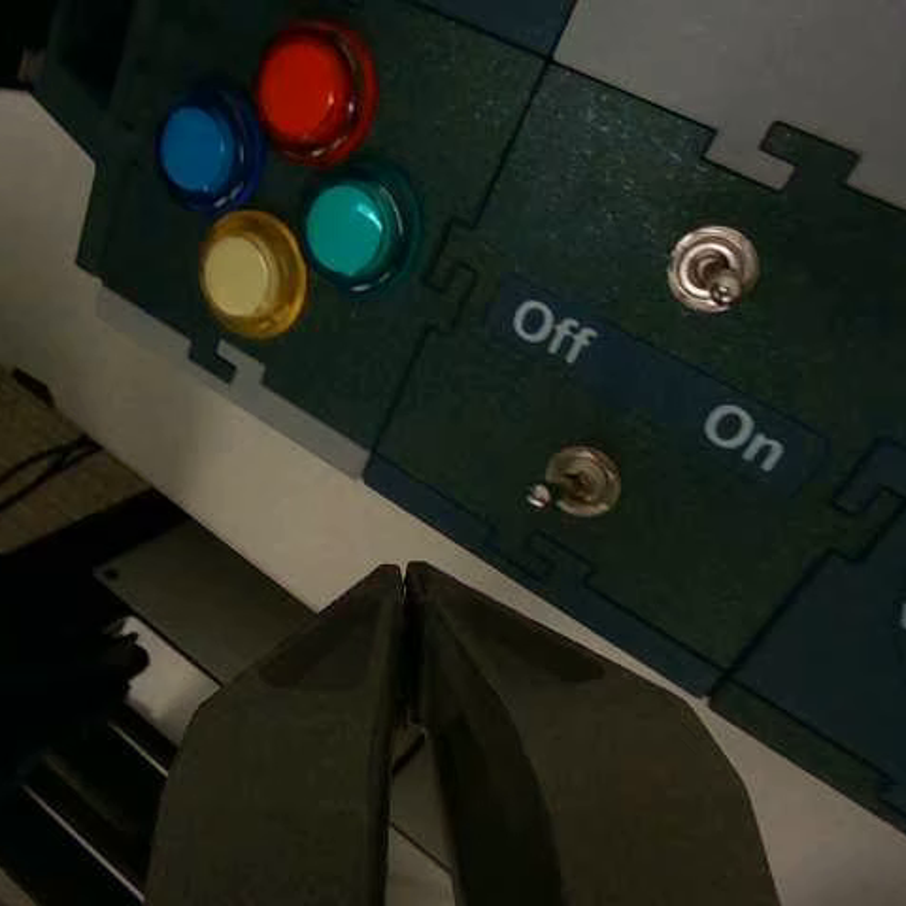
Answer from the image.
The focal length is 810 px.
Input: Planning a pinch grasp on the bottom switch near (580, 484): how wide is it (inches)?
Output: 0.7 in.
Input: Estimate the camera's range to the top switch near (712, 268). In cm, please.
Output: 16.3 cm.
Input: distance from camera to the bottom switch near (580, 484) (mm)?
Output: 186 mm.
